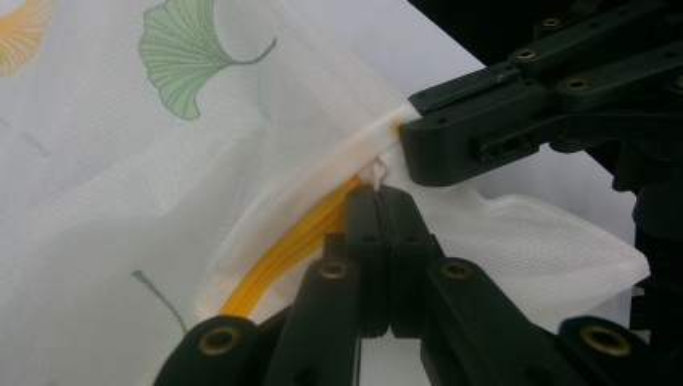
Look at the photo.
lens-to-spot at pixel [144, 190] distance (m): 0.130
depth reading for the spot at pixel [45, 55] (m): 0.151
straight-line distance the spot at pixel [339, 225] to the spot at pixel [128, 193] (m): 0.083
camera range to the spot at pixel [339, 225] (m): 0.118
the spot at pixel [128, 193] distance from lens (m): 0.133
